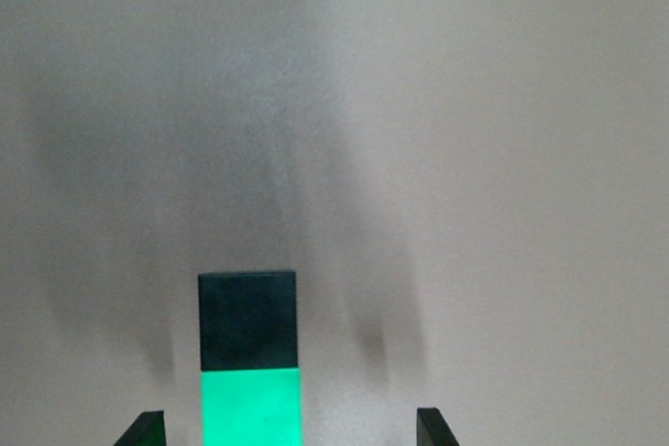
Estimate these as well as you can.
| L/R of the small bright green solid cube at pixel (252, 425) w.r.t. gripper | left |
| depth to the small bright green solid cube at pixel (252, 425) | 14.4 centimeters |
